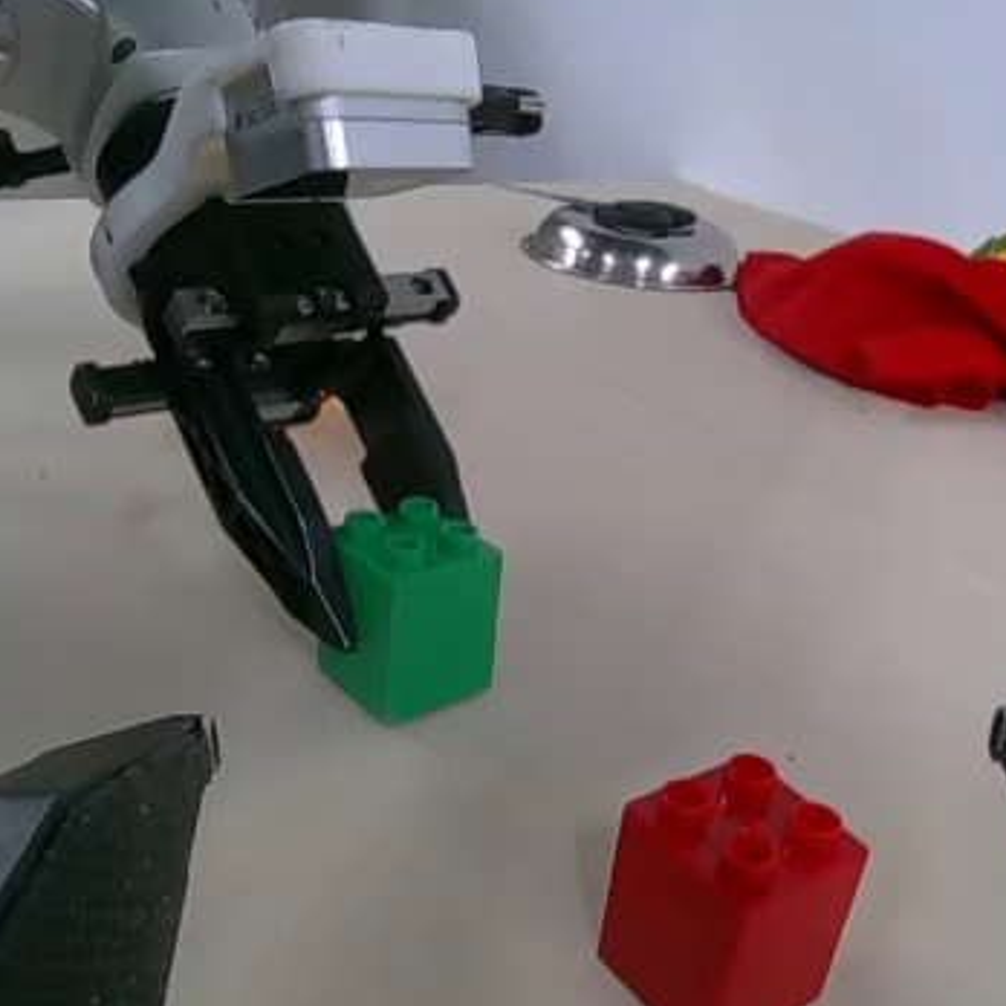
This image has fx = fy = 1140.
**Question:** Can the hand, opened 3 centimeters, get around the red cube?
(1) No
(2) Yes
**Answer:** (1) No

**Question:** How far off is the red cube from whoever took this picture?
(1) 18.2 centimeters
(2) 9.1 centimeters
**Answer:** (1) 18.2 centimeters

